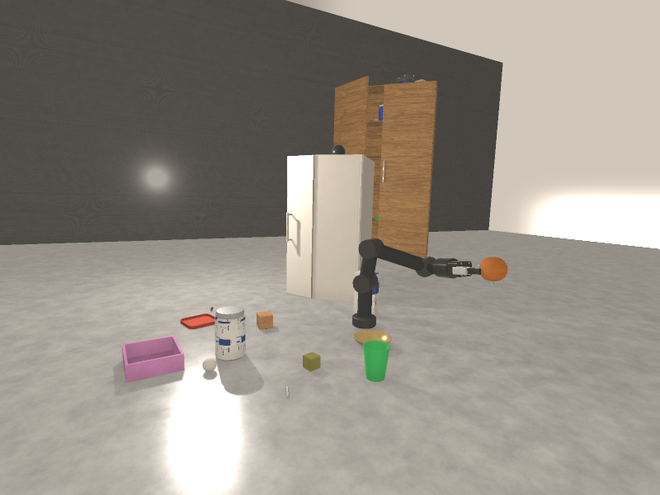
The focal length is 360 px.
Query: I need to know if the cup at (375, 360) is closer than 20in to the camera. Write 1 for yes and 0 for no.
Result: 0
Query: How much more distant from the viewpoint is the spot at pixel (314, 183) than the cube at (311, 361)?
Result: The depth of the spot at pixel (314, 183) exceeds that of the cube at (311, 361) by 24.3in.
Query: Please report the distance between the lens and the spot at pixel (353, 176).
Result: Measured from the camera, the spot at pixel (353, 176) is 60.4in away.
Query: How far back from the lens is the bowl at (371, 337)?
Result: The range from the camera to the bowl at (371, 337) is 47.0in.
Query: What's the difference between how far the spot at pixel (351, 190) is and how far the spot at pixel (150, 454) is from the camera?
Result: From the camera, the spot at pixel (351, 190) is more distant than the spot at pixel (150, 454) by 35.2in.
